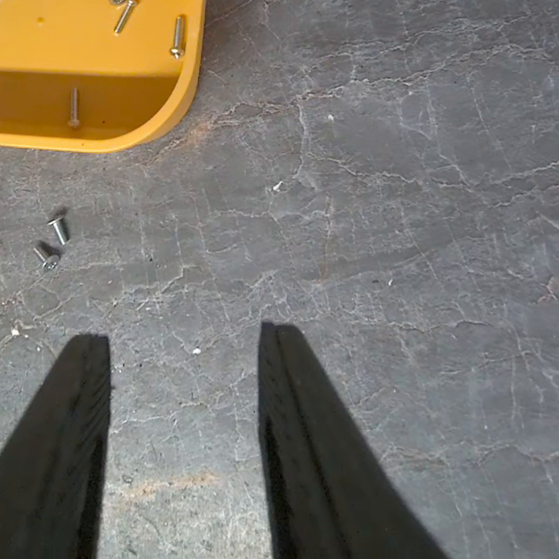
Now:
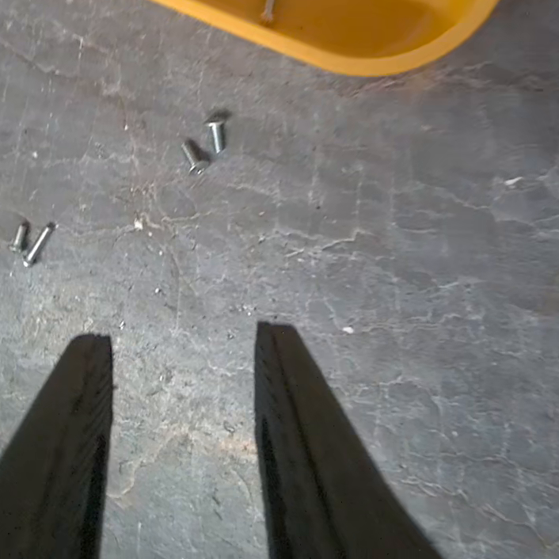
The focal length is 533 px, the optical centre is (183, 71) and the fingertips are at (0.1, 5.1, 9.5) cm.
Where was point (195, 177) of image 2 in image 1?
[51, 272]
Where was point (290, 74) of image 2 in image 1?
[105, 160]
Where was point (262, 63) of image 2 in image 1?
[82, 160]
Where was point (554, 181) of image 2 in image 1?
[304, 175]
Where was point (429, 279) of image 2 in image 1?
[243, 285]
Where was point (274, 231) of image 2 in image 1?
[123, 293]
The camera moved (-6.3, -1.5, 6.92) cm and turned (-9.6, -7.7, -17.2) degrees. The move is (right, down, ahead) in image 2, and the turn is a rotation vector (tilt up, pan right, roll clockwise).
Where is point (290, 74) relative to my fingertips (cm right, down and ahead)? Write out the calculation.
Same point in image 1: (105, 160)
Lens distortion: small
With the camera's turn undone = (105, 160) rotated by (9.6, 7.7, 17.2) degrees = (168, 55)
Shift in x = 168 - 290 = -122 px
Pixels from centre = 168 - 183 = -15 px
Depth = (focal length * move right - pixels from centre * move ahead) / shift = (533 * (-6.3) - (-15) * 6.92) / (-122) = (-3357.9 - (-103.8)) / (-122) = -3254.1 / (-122) = 26.7 cm
Right of the camera = (x - centre x) * depth / focal length = (290 - 183) * 26.7 / 533 = 5.4 cm
Down from the camera = (y - centre y) * depth / focal length = (74 - 71) * 26.7 / 533 = 0.2 cm
Offset = (right, down, depth) - fingertips = (5.4, 0.2, 26.7) - (0.1, 5.1, 9.5) = (5.3, -4.9, 17.2) cm
Would closing now pinch that exact spot? no
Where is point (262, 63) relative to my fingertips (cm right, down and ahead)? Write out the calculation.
Same point in image 1: (82, 160)
Lens distortion: small
With the camera's turn undone = (82, 160) rotated by (9.6, 7.7, 17.2) degrees = (147, 48)
Shift in x = 147 - 262 = -115 px
Pixels from centre = 147 - 183 = -36 px
Depth = (focal length * move right - pixels from centre * move ahead) / shift = (533 * (-6.3) - (-36) * 6.92) / (-115) = (-3357.9 - (-249.12)) / (-115) = -3108.78 / (-115) = 27.0 cm
Right of the camera = (x - centre x) * depth / focal length = (262 - 183) * 27.0 / 533 = 4.0 cm
Down from the camera = (y - centre y) * depth / focal length = (63 - 71) * 27.0 / 533 = -0.4 cm
Offset = (right, down, depth) - fingertips = (4.0, -0.4, 27.0) - (0.1, 5.1, 9.5) = (3.9, -5.5, 17.5) cm
Would closing now pinch that exact spot? no
